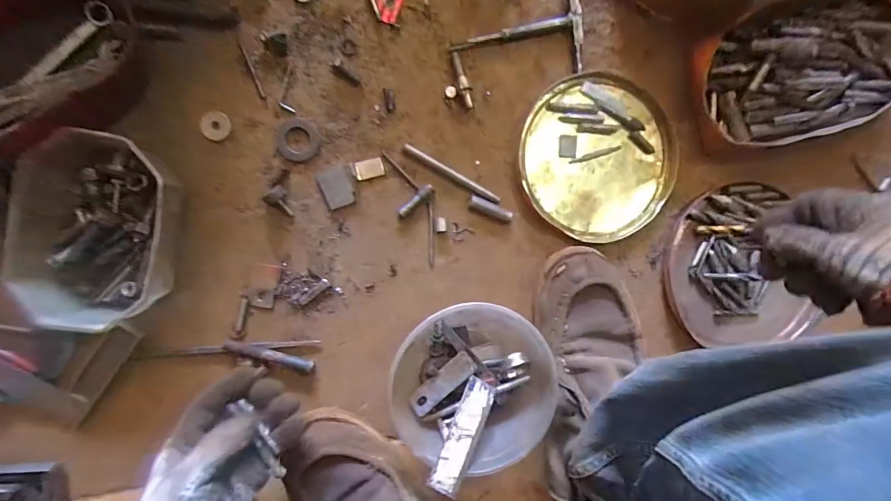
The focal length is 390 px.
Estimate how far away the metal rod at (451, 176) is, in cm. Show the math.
Edge pixels: (402, 145), (499, 202)
True size ≈ 12.7 cm
Size in the image = sqrt((499 - 402)^2 + (202 - 145)^2) = 113 px
Distance from the camera = focal length * true size / size in the image = 390 * 12.7 / 113 = 43.8 cm
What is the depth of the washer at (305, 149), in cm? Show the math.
Edge pixels: (275, 140), (322, 140)
True size ≈ 5.1 cm
Size in the image = 322 - 275 = 47 px
Distance from the camera = focal length * true size / size in the image = 390 * 5.1 / 47 = 42.3 cm
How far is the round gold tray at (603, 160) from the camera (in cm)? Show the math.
Edge pixels: (598, 70), (598, 243)
True size ≈ 20.2 cm
Size in the image = 243 - 70 = 173 px
Distance from the camera = focal length * true size / size in the image = 390 * 20.2 / 173 = 45.5 cm
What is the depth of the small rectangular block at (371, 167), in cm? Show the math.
Edge pixels: (354, 173), (384, 165)
True size ≈ 3.4 cm
Size in the image = sqrt((384 - 354)^2 + (173 - 165)^2) = 31 px
Distance from the camera = focal length * true size / size in the image = 390 * 3.4 / 31 = 42.8 cm
